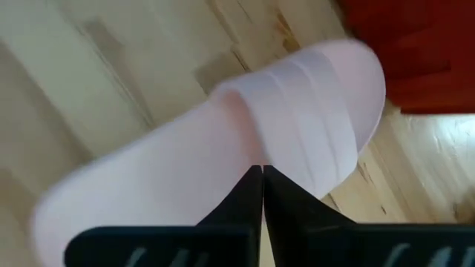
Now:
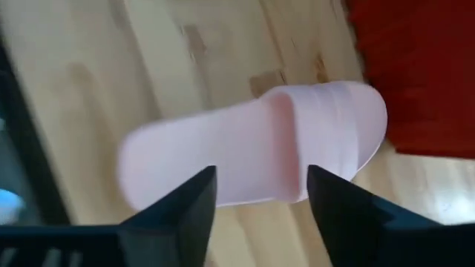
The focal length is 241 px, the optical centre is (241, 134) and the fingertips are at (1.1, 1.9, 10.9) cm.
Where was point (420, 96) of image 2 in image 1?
[422, 43]
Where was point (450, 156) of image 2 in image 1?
[471, 111]
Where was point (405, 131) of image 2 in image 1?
[408, 89]
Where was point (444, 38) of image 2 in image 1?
out of view
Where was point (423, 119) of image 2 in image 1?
[430, 71]
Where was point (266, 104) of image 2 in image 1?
[219, 106]
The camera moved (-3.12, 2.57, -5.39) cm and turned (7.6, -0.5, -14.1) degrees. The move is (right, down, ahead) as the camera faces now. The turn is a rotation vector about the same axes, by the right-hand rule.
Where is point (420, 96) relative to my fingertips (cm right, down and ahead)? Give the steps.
Same point in image 1: (422, 43)
Lens distortion: small
Corrected for the turn = (422, 43) rotated by (-7.6, 0.5, 14.1) degrees = (433, 122)
Shift in y = 122 - 96 = 26 px
Pixels from centre = 122 - 134 = -12 px
Depth = (focal length × move down - pixels from centre × move ahead) / shift = (241 × 2.57 - (-12) × (-5.39)) / 26 = (619.37 - 64.68) / 26 = 554.69 / 26 = 21.3 cm
Right of the camera ≈ 16.0 cm
Down from the camera ≈ -3.4 cm
Offset = (right, down, depth) - fingertips = (16.0, -3.4, 21.3) - (1.1, 1.9, 10.9) = (14.9, -5.3, 10.4) cm
Would closing now pinch that exact spot? no
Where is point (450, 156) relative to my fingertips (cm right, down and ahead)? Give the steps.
Same point in image 1: (471, 111)
Lens distortion: small
Corrected for the turn = (471, 111) rotated by (-7.6, 0.5, 14.1) degrees = (472, 201)
Shift in y = 201 - 156 = 45 px
Pixels from centre = 201 - 134 = 67 px
Depth = (focal length × move down - pixels from centre × move ahead) / shift = (241 × 2.57 - 67 × (-5.39)) / 45 = (619.37 - (-361.13)) / 45 = 980.5 / 45 = 21.8 cm
Right of the camera ≈ 19.2 cm
Down from the camera ≈ 2.0 cm
Offset = (right, down, depth) - fingertips = (19.2, 2.0, 21.8) - (1.1, 1.9, 10.9) = (18.1, 0.1, 10.9) cm
Would closing now pinch that exact spot? no
